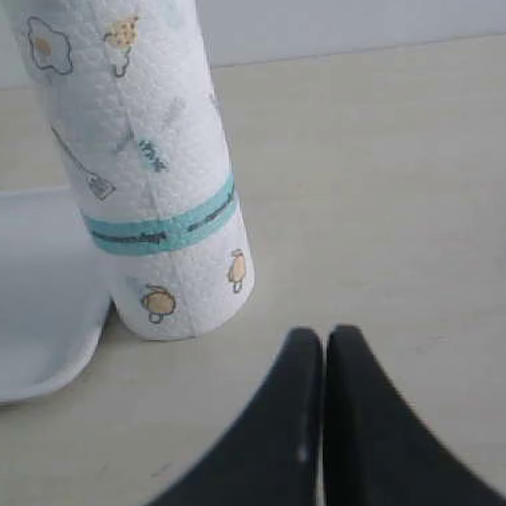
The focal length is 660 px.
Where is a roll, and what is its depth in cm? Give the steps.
Pixel: (130, 118)
Endpoints: (52, 131), (211, 74)
Span in the image = √((211 - 52)² + (131 - 74)²) = 169 px
True span ≈ 7.8 cm
Depth = focal length · true span / span in the image = 660 · 7.8 / 169 = 30.5 cm
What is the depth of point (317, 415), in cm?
9.2
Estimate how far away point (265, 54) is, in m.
0.69
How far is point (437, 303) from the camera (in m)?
0.38
